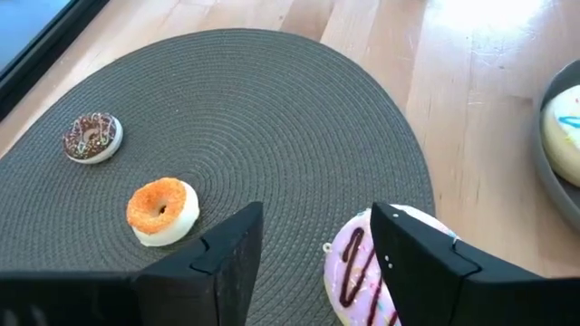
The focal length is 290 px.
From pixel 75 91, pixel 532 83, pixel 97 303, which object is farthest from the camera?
pixel 75 91

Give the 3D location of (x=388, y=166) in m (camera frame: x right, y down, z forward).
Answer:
(0.072, 0.000, 0.221)

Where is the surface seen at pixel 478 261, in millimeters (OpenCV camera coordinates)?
(41, 21, 64)

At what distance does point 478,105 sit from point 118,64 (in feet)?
1.167

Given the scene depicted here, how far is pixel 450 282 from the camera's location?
6.2cm

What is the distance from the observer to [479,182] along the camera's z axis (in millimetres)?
207

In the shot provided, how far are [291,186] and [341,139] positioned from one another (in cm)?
5.7

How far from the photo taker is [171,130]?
263 mm

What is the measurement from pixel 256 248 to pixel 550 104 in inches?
9.34

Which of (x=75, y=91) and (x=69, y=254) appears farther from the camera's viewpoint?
(x=75, y=91)

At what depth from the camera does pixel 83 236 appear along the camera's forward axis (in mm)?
224

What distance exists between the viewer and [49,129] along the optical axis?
284 mm

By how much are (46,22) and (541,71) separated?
0.537 m

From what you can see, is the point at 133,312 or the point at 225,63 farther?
the point at 225,63

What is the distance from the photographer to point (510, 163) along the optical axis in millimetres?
212

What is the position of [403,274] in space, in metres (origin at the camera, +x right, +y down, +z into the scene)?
(0.031, 0.030, 0.082)

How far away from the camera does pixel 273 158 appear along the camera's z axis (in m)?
0.236

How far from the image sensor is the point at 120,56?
1.071 feet

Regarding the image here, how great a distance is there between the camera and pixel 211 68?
0.296m

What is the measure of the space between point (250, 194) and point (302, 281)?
0.074m

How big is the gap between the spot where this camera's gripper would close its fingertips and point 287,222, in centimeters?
10.4

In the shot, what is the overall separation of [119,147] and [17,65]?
0.189m

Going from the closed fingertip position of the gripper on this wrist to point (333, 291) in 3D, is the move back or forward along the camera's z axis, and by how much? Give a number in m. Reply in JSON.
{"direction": "forward", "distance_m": 0.052}

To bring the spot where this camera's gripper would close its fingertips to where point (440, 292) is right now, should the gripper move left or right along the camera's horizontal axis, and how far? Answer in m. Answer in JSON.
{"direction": "right", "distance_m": 0.023}

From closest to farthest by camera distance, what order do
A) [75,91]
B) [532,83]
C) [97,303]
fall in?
[97,303]
[532,83]
[75,91]

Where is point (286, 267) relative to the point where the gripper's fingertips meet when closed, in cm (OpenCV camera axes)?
(-1.4, 4.8, 8.6)

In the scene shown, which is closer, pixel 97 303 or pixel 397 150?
pixel 97 303
